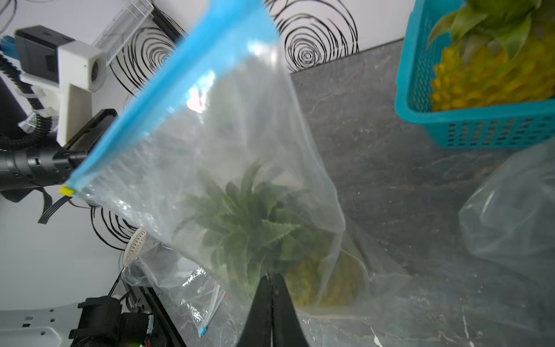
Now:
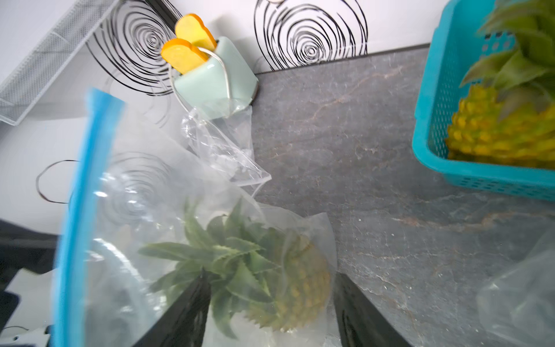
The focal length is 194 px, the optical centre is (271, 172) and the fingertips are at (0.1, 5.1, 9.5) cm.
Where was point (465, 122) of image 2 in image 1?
[440, 82]
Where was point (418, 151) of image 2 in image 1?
[400, 111]
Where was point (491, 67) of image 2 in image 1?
[447, 22]
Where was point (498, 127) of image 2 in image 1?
[467, 78]
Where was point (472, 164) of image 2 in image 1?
[446, 112]
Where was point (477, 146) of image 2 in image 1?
[453, 100]
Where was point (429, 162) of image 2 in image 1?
[409, 118]
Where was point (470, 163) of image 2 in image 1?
[444, 112]
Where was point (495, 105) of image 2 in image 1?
[460, 59]
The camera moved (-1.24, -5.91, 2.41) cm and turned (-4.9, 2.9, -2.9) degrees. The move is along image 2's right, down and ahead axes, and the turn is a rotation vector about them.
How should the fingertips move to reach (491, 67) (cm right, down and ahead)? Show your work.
Same point in image 1: (447, 22)
Lens distortion: small, but non-square pixels can throw off triangulation
Depth by eye ≈ 15.5 cm
Right of the camera ≈ 17.6 cm
Down from the camera ≈ -7.9 cm
From the fingertips = (right, down, depth) - fingertips = (17.6, -7.9, 15.5) - (0.1, 5.1, 9.5) = (17.5, -13.0, 6.0) cm
Between the fingers? no
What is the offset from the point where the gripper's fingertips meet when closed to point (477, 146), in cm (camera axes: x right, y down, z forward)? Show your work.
Same point in image 1: (453, 100)
Lens distortion: small, but non-square pixels can throw off triangulation
Depth by eye ≈ 19.9 cm
Right of the camera ≈ 21.2 cm
Down from the camera ≈ -2.5 cm
From the fingertips = (right, down, depth) - fingertips = (21.2, -2.5, 19.9) - (0.1, 5.1, 9.5) = (21.1, -7.6, 10.4) cm
Between the fingers? no
